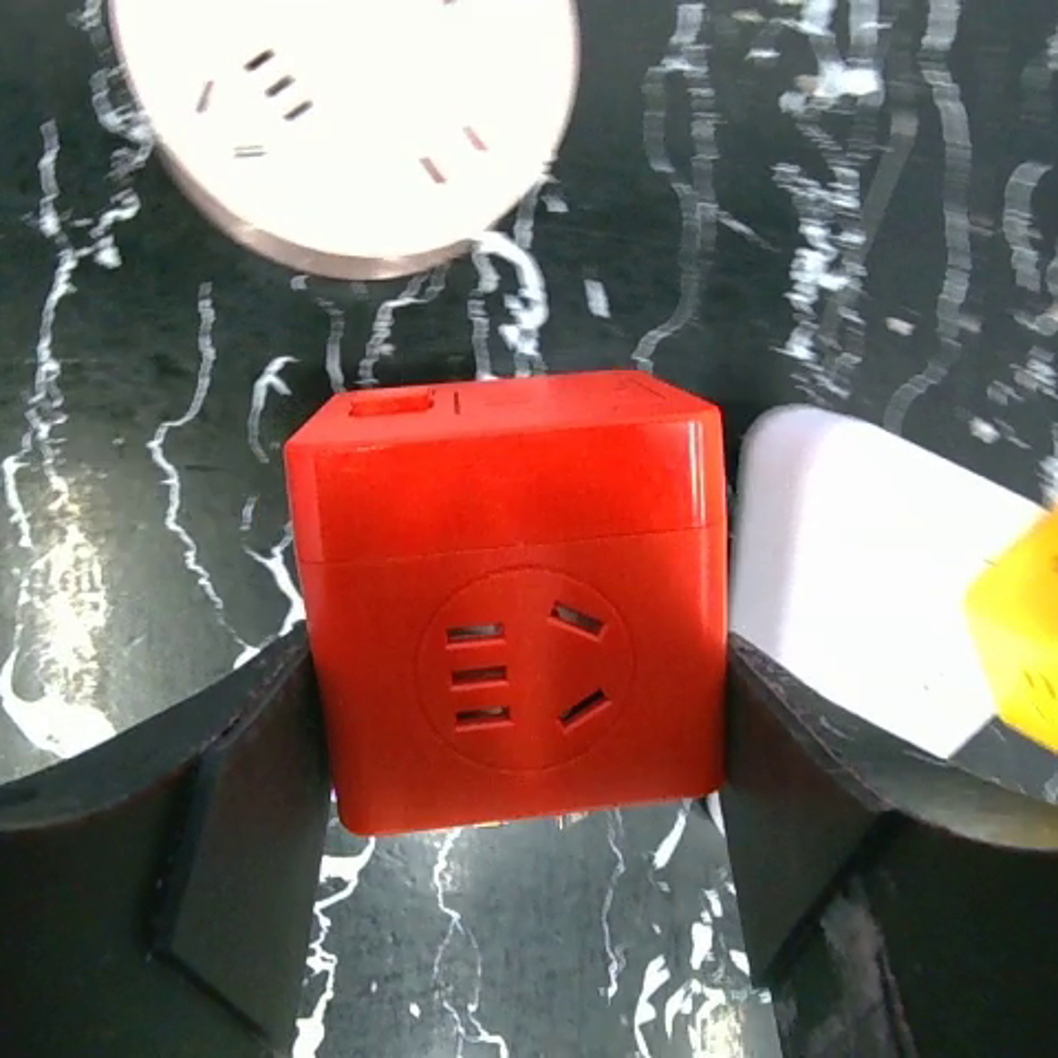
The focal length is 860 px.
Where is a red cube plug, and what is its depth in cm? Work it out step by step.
Location: (514, 541)
Opposite edges: (310, 619), (724, 573)
Size in pixels = sqrt((724 - 310)^2 + (619 - 573)^2) = 417 px
Actual size: about 5.7 cm
Depth = focal length * actual size / size in pixels = 860 * 5.7 / 417 = 11.8 cm
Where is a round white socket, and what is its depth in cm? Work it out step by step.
Location: (353, 137)
Opposite edges: (157, 139), (560, 139)
Size in pixels = 560 - 157 = 403 px
Actual size: about 9.0 cm
Depth = focal length * actual size / size in pixels = 860 * 9.0 / 403 = 19.2 cm
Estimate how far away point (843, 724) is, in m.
0.102
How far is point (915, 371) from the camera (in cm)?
27.6
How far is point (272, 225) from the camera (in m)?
0.190
